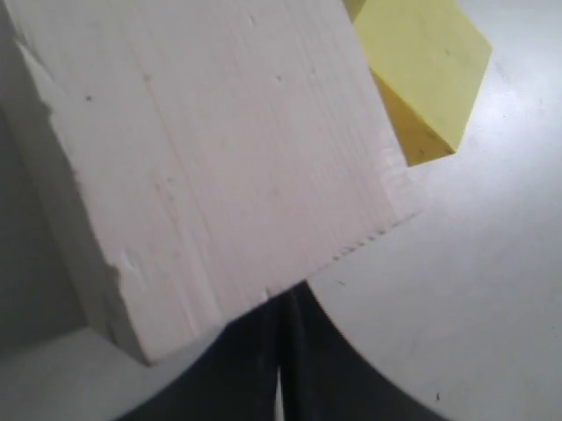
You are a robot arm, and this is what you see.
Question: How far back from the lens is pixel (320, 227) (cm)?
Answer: around 9.4 cm

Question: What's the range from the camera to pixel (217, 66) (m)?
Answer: around 0.088 m

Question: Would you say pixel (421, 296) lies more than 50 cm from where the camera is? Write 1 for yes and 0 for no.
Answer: 0

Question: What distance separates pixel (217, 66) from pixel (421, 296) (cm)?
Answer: around 17.1 cm

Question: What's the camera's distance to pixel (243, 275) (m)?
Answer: around 0.083 m

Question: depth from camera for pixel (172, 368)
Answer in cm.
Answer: around 15.0 cm

